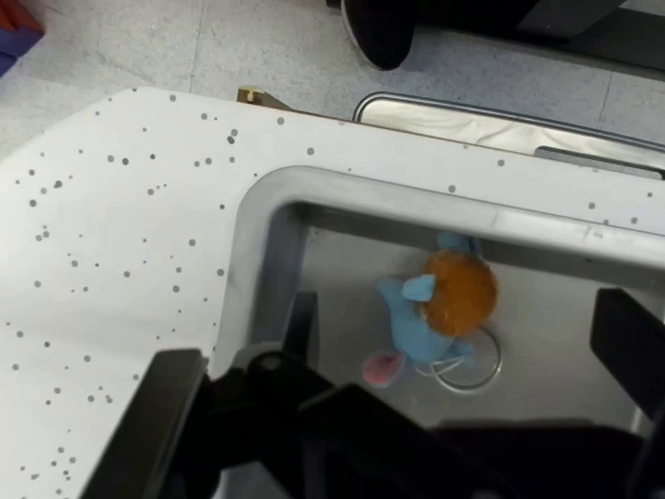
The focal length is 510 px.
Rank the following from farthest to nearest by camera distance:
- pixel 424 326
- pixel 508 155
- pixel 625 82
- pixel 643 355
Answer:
1. pixel 625 82
2. pixel 424 326
3. pixel 508 155
4. pixel 643 355

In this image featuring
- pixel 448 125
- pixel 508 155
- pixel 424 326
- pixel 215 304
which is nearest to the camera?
pixel 508 155

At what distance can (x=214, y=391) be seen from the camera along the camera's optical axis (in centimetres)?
10.9

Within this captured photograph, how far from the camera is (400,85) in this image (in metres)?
0.75

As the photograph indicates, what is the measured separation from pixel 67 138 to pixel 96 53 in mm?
668

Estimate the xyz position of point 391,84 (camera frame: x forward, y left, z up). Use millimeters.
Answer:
(754, -89, 246)

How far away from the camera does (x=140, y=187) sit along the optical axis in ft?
0.74

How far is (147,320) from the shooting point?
9.33 inches

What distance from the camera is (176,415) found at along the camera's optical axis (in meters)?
0.09

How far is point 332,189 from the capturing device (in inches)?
8.46

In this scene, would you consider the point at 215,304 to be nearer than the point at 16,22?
Yes

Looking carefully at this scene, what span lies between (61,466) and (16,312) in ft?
0.25

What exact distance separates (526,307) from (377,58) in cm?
49.4

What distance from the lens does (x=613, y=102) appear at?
719 mm

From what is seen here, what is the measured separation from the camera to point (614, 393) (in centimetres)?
28.3

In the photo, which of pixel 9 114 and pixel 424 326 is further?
pixel 9 114

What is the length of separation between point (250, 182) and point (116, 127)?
6.1 cm

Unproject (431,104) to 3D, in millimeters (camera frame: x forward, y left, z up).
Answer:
(323, -64, 93)

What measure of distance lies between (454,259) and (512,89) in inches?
22.40

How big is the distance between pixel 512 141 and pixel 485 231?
135mm

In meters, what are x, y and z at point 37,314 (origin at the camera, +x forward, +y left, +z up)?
(0.242, 0.134, -0.029)

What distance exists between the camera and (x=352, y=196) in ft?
0.70

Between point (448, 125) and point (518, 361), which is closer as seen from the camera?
point (518, 361)
